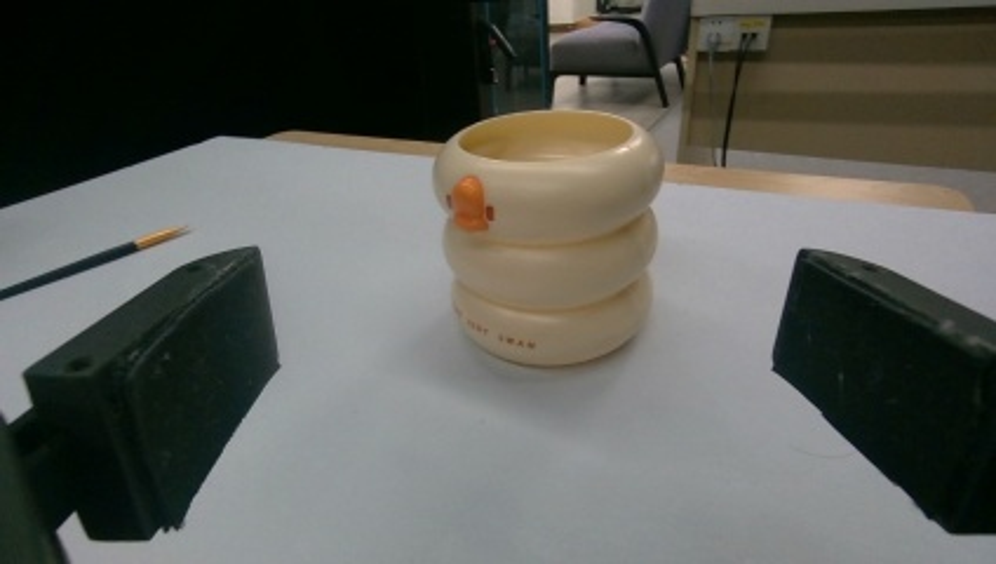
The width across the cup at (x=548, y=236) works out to 9.5 centimetres.
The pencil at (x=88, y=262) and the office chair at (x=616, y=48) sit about 330.2 centimetres from each other.
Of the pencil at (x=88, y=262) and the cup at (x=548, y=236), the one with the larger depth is the pencil.
